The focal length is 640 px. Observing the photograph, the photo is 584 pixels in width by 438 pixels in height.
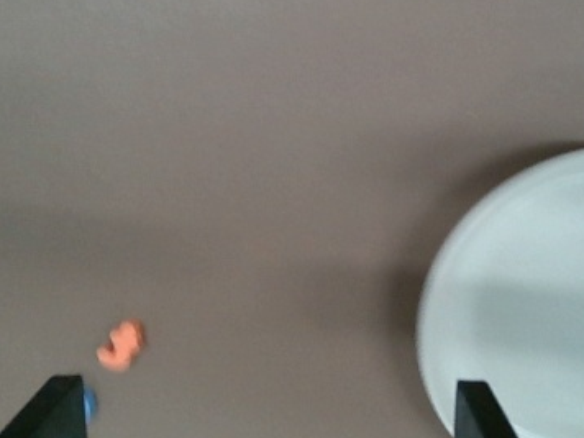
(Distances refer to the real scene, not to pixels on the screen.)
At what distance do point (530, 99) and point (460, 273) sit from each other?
9.7 centimetres

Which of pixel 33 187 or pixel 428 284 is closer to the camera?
pixel 428 284

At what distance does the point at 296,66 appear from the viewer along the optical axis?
329 mm

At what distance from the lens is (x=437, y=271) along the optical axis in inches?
12.62

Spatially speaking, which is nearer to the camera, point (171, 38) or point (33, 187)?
point (171, 38)

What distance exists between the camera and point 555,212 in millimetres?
321

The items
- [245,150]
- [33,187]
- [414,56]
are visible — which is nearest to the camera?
[414,56]

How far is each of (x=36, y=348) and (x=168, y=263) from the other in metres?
0.103

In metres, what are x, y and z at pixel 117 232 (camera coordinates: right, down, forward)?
(-0.100, 0.007, 0.370)

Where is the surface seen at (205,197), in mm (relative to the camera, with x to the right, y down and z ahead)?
(-48, -12, 356)

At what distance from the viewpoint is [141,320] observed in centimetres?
38.3

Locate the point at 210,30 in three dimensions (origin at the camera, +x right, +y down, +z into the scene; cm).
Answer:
(-4.3, -10.0, 33.1)

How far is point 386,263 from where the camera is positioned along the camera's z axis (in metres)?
0.351

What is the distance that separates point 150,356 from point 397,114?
204 millimetres

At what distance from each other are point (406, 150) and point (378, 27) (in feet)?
0.216

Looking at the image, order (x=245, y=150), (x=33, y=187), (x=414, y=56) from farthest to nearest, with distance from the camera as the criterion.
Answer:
(x=33, y=187) > (x=245, y=150) > (x=414, y=56)

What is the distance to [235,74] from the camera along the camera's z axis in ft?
1.100

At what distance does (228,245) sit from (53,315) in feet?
0.390

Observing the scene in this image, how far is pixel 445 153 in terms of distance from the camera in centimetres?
33.0

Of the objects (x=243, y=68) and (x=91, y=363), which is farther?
(x=91, y=363)

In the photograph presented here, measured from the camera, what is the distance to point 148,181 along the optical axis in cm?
35.9

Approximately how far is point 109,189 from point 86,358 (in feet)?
0.352

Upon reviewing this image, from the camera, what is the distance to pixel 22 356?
1.317 feet
